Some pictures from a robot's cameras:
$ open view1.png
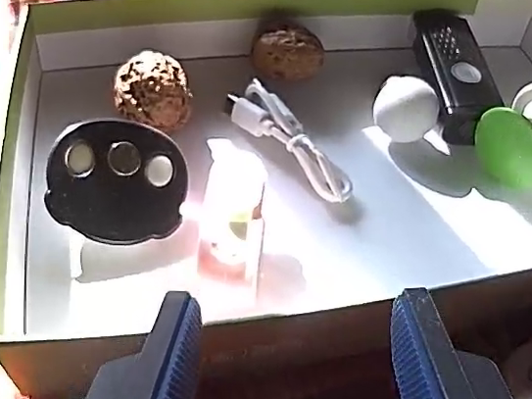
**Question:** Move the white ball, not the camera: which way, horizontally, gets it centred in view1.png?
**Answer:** Left

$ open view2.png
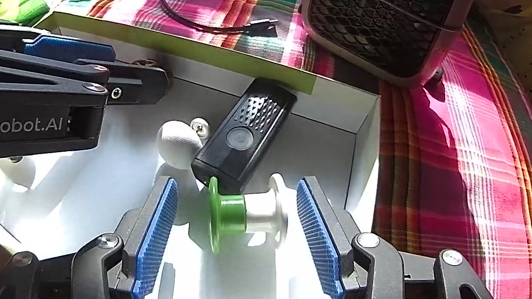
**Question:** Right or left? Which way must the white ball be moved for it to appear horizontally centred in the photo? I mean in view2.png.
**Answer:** Right

